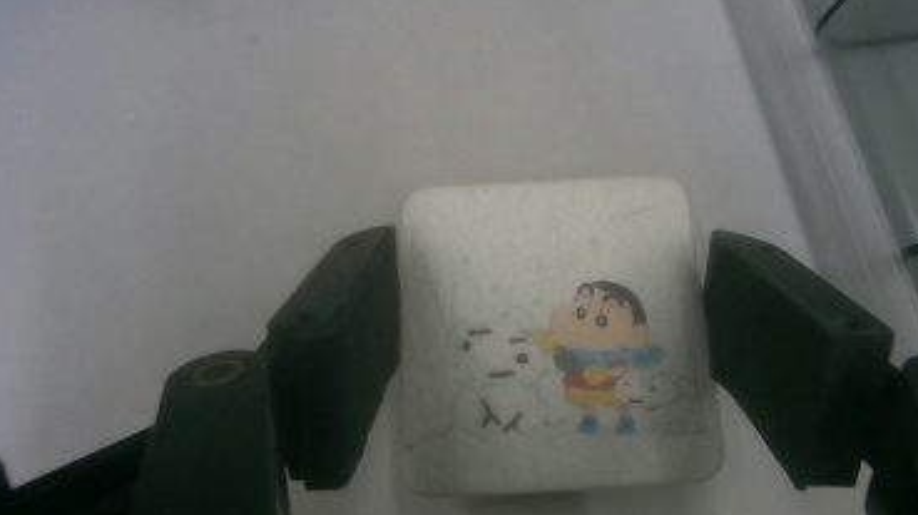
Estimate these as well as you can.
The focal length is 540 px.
Quick one: is the white square block seen at (x=558, y=386) under 0.087 m wide?
[1] Yes
[2] No
1
